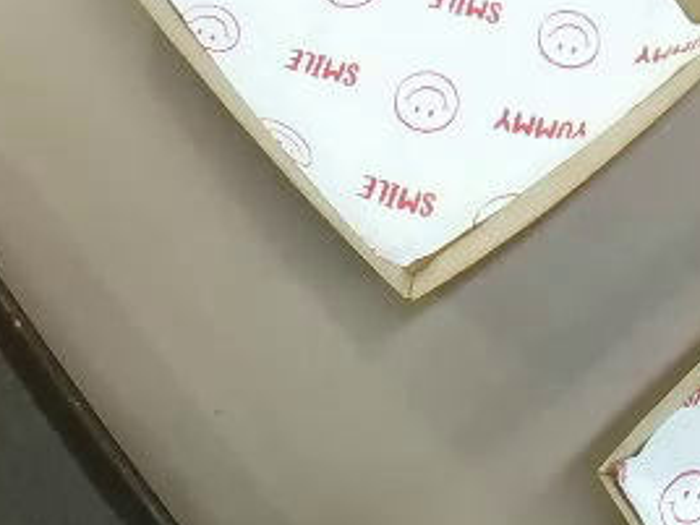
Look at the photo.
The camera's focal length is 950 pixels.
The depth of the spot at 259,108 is 257 mm.
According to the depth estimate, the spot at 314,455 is 241 mm from the camera.
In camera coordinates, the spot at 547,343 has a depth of 244 mm.
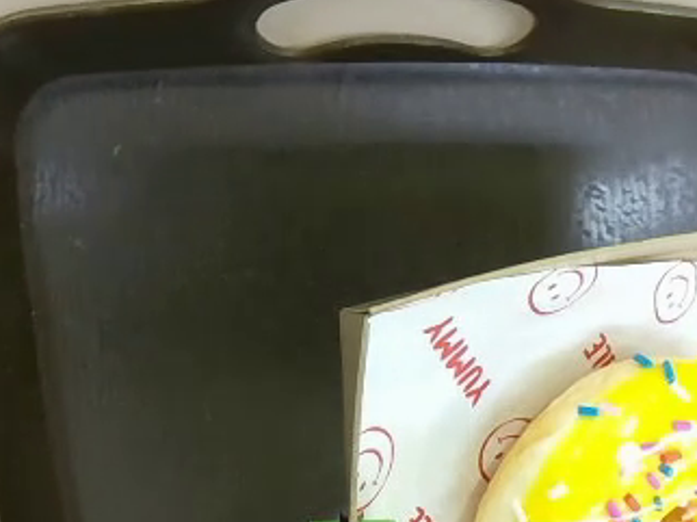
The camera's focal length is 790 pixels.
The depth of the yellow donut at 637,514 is 155 mm.
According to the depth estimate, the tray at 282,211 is 254 mm from the camera.
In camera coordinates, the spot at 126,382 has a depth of 262 mm.
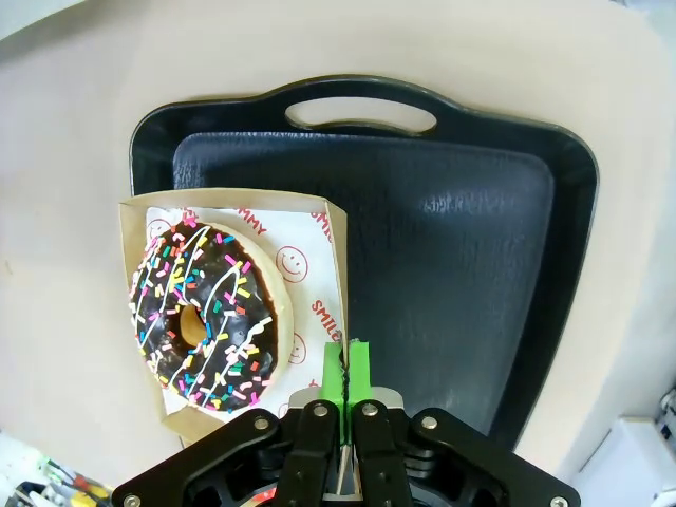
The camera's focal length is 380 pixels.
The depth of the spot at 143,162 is 218 mm.
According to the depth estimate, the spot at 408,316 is 256 mm from the camera.
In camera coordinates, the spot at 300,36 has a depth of 203 mm.
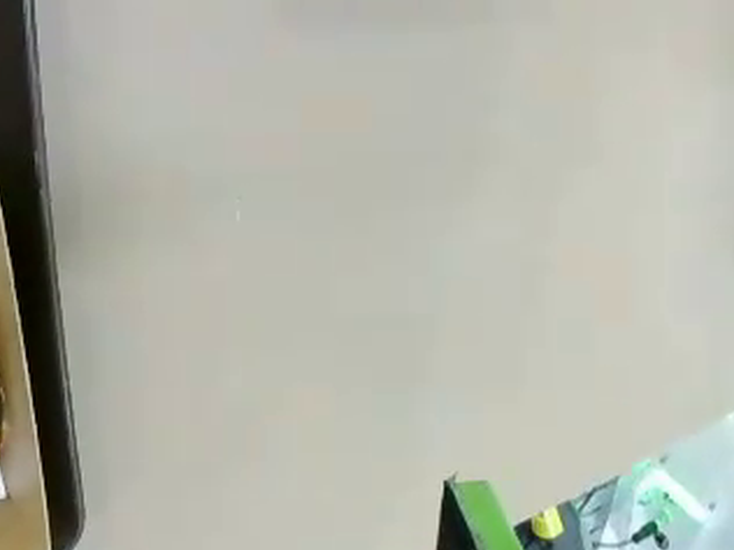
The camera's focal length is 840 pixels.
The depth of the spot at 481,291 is 392 mm.
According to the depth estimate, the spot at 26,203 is 238 mm from the camera.
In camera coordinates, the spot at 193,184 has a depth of 291 mm.
